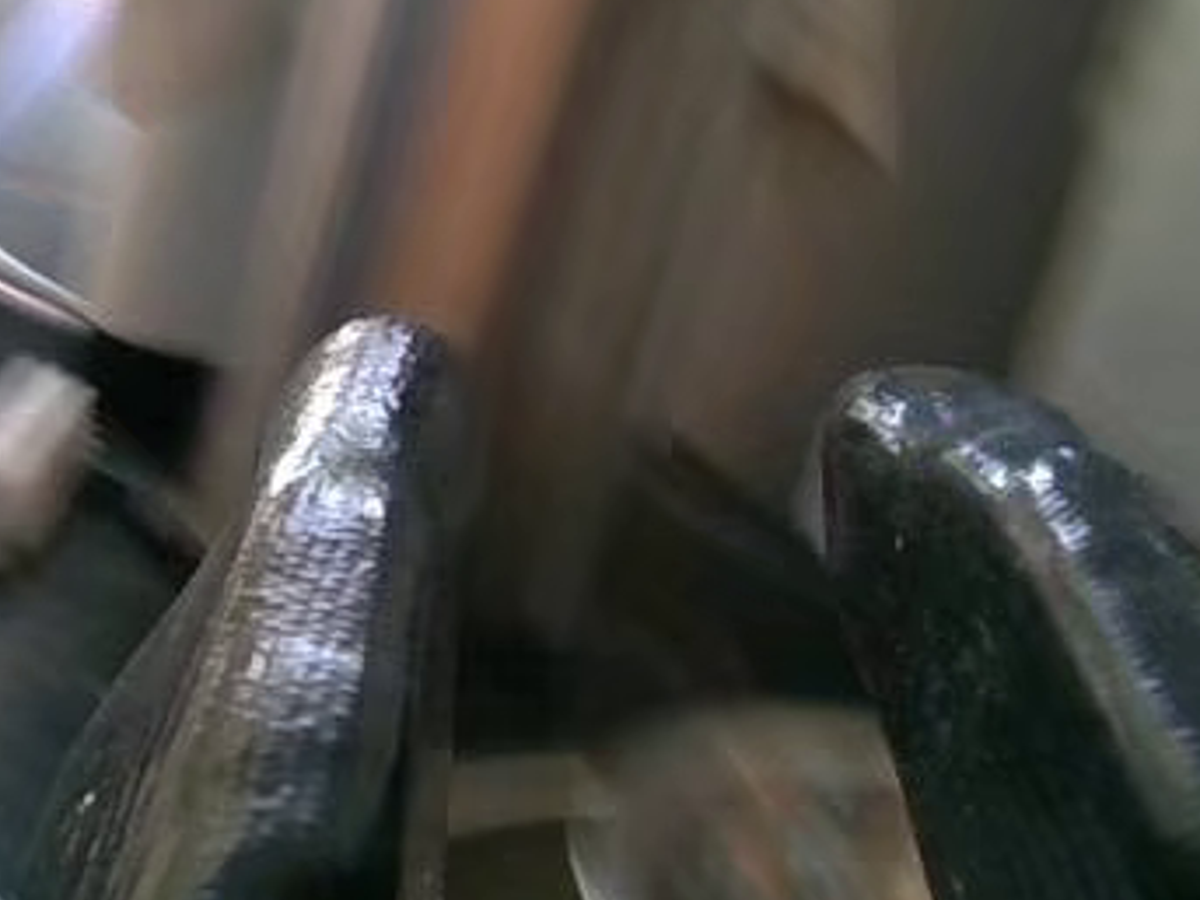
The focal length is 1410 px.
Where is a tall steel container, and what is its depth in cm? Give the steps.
Pixel: (505, 40)
Endpoints: (287, 87), (738, 189)
Apparent span = sqrt((738 - 287)**2 + (189 - 87)**2) = 462 px
Physical span ~ 11.7 cm
Distance = focal length * physical span / apparent span = 1410 * 11.7 / 462 = 35.7 cm
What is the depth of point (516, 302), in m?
0.35
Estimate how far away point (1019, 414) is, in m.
0.08
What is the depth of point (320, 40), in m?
0.35
